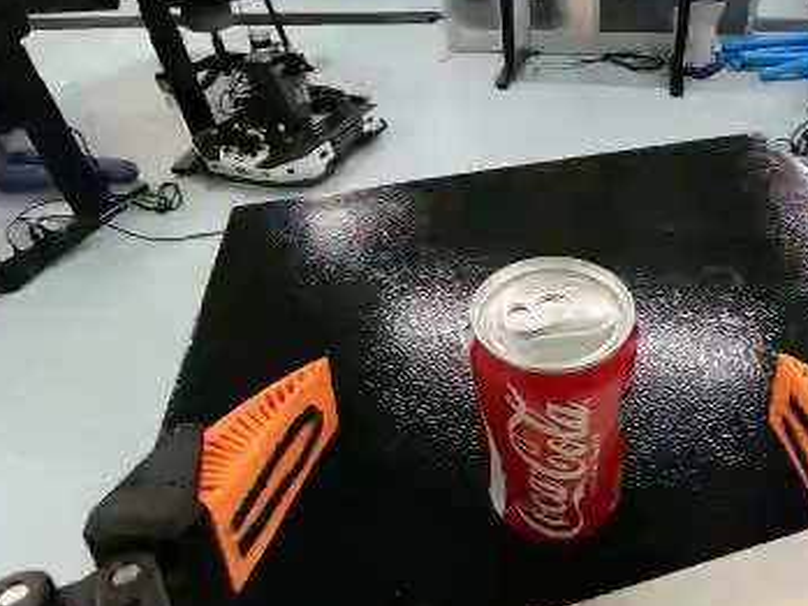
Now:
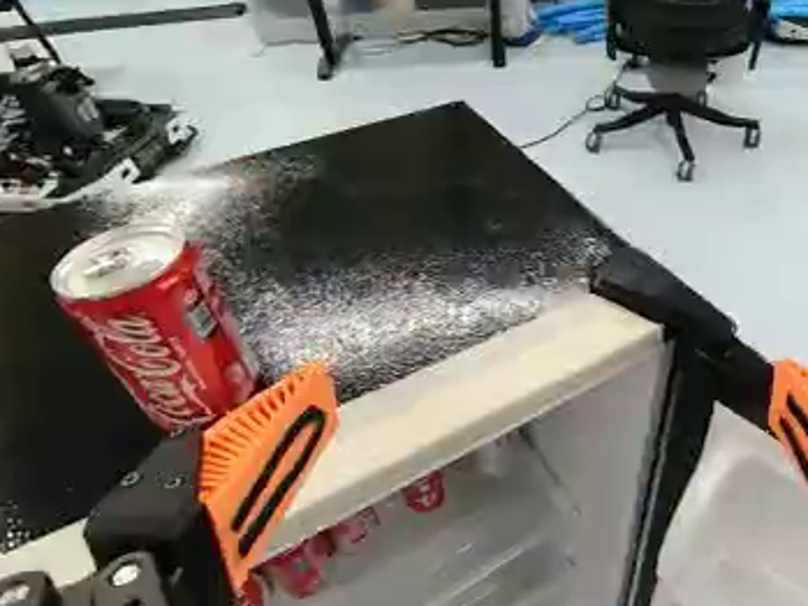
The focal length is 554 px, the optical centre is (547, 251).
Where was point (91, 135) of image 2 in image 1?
[301, 116]
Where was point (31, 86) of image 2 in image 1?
[262, 66]
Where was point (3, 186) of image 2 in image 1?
[224, 151]
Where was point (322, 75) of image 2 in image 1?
[500, 84]
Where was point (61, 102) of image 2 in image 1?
[283, 84]
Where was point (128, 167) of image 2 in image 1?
[326, 149]
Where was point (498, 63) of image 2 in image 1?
[675, 92]
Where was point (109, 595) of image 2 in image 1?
on the gripper
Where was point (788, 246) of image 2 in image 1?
out of view
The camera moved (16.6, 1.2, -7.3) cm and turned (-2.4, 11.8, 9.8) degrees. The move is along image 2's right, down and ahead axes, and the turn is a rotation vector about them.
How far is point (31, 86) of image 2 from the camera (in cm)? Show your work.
Same point in image 1: (262, 66)
Lens distortion: too large to triangulate
Estimated depth ≈ 175.1 cm
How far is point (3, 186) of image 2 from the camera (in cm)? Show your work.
Same point in image 1: (224, 151)
Lens distortion: too large to triangulate
Estimated depth ≈ 177.3 cm
